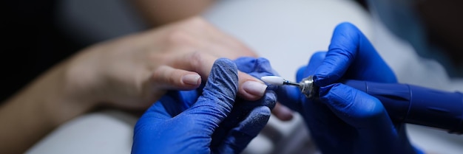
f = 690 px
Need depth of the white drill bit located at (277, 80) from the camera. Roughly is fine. Close to 41cm.
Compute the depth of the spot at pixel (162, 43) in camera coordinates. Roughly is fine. 51cm or so.
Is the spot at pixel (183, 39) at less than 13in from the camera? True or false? False
